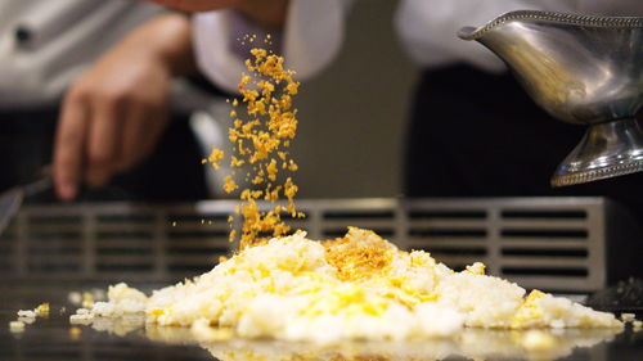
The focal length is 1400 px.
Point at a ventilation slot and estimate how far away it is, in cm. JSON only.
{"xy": [544, 215], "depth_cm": 114.3}
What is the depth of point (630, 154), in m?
0.970
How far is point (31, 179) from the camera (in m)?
1.421
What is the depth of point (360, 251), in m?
0.953
